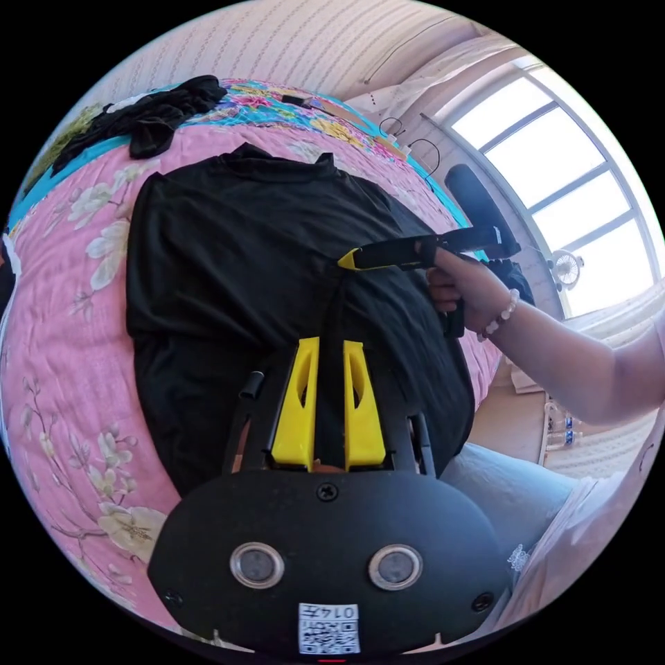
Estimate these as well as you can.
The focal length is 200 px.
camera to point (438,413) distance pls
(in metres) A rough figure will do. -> 0.28
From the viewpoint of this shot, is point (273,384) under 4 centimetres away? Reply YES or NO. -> NO
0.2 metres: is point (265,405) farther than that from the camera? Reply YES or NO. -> NO
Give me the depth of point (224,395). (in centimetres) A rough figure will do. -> 15
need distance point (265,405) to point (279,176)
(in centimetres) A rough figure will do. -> 33
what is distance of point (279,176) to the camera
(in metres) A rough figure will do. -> 0.24
